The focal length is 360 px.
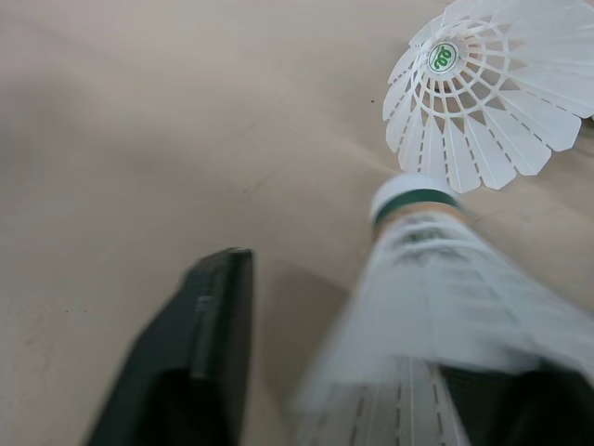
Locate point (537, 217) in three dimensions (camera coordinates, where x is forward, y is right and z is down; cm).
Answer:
(12.3, 8.2, -0.2)

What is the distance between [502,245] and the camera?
0.117 metres

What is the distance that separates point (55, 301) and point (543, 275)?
0.151 m

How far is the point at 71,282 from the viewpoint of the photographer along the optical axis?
0.114 metres

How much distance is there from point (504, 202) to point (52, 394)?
0.498 ft

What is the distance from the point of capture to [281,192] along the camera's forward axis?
134 millimetres

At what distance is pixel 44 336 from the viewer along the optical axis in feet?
0.344

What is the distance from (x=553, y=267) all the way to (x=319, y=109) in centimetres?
10.7

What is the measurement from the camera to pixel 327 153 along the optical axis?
146 millimetres

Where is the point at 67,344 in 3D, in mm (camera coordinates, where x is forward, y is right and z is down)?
(103, -67, 35)

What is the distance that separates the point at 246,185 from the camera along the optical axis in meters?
0.136

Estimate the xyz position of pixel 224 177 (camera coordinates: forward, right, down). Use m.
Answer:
(0.139, -0.028, -0.018)

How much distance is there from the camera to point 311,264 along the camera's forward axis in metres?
0.114

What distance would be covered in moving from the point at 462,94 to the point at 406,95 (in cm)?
2.2

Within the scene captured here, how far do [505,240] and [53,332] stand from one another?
0.144 m

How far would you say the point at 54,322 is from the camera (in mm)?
107

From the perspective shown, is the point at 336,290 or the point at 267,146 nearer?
the point at 336,290

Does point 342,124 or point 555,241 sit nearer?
point 555,241

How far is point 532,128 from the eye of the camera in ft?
0.429

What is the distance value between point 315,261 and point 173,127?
9.0 centimetres

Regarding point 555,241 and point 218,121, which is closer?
point 555,241
